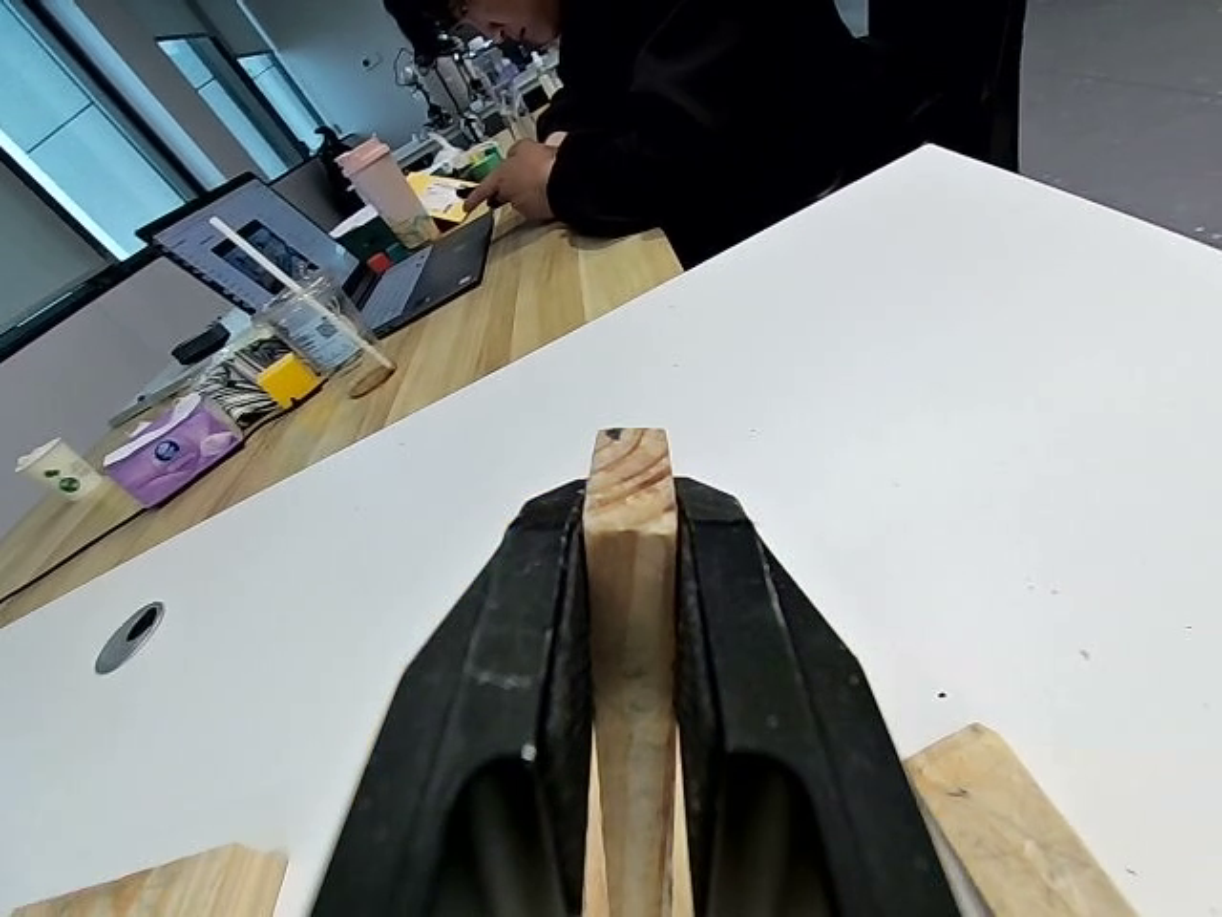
Looking at the laptop and the tissue box at (172, 449), what sits nearer the lens is the tissue box.
The tissue box at (172, 449) is approximately 8.6 cm in width.
The straight-line distance between the laptop at (440, 272) and the tissue box at (172, 449) is 42.4 cm.
